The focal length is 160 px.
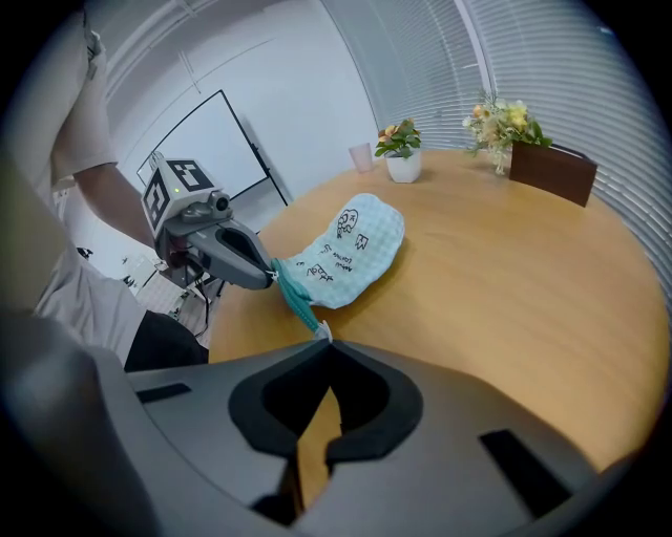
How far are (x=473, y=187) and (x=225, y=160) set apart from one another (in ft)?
5.755

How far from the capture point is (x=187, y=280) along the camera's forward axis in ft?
0.535

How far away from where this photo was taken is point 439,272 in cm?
16.8

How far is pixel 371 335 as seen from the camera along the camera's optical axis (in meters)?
0.150

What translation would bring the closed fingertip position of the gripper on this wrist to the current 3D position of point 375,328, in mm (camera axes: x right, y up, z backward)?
(47, -10, -47)

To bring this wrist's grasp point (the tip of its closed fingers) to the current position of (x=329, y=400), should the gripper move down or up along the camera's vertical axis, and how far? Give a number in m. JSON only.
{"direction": "down", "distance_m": 0.073}

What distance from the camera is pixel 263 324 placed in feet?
0.678

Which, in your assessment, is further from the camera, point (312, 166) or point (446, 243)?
point (312, 166)

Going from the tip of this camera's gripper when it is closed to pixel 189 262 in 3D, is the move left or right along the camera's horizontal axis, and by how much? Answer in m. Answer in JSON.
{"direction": "left", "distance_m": 0.171}

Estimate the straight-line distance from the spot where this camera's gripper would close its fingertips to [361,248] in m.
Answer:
0.120

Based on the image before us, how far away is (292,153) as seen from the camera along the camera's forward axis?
54.46 inches

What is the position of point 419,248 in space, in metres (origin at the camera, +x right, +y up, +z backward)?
(0.116, 0.026, -0.204)

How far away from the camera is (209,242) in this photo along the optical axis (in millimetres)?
140

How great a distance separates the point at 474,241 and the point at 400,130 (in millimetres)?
292

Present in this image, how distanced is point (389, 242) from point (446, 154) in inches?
23.06

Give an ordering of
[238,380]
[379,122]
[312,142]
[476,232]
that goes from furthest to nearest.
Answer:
[312,142] > [379,122] > [476,232] > [238,380]

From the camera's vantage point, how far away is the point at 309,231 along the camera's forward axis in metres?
0.357

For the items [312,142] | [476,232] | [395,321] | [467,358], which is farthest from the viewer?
[312,142]

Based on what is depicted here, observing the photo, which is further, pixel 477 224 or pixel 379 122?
pixel 379 122

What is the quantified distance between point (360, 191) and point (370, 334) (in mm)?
392

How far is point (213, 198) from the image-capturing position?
0.500 feet

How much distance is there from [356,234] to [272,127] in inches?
69.38

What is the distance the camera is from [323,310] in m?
0.191

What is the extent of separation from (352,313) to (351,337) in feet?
0.094

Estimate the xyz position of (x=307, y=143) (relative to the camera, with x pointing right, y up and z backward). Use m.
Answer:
(-0.281, 1.226, -1.335)

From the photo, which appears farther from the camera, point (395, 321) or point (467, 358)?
point (395, 321)

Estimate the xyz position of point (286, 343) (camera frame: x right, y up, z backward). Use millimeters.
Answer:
(-58, -91, -173)
